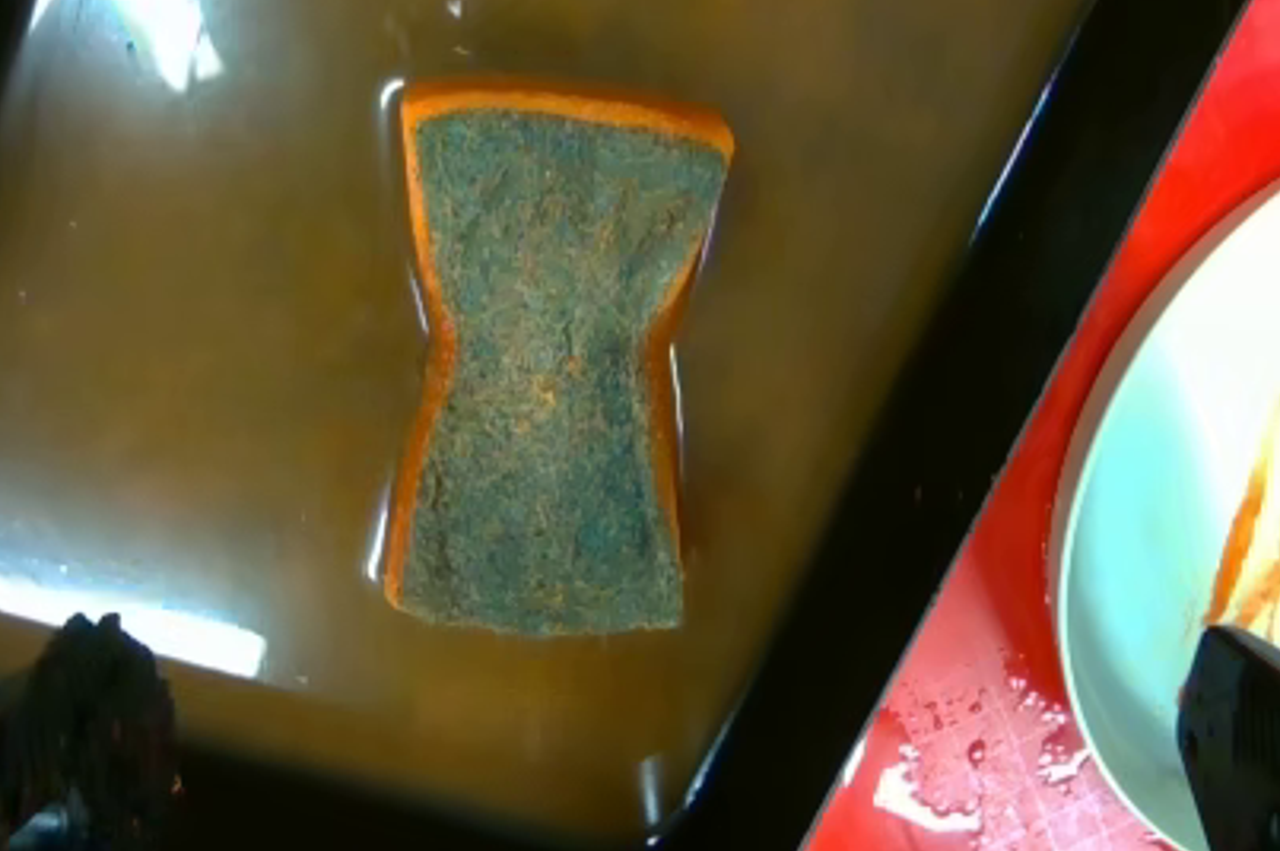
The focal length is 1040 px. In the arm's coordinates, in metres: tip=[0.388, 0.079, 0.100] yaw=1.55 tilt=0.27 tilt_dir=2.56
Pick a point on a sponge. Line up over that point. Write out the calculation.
Sponge: pixel (551, 366)
Going straight down, the gripper lands at: (600, 413)
Gap right in the image ≈ -0.008 m
Gap up in the image ≈ 0.009 m
Image right, in the arm's axes = (cos(yaw), sin(yaw)) = (cos(1.55), sin(1.55)) = (0.021, 1.000)
Image up, in the arm's axes = (-sin(yaw), cos(yaw)) = (-1.000, 0.021)
Move = gap right × image right + gap up × image up = -0.008 × (0.021, 1.000) + 0.009 × (-1.000, 0.021) = (-0.009, -0.008) m
New position = tip + move = (0.388, 0.079) + (-0.009, -0.008) = (0.379, 0.071) m
Distance to move = √((-0.009)² + (-0.008)²) = 0.012 m
Lined up to begin with (within 0.02 m)? 0.012 < 0.02, so yes
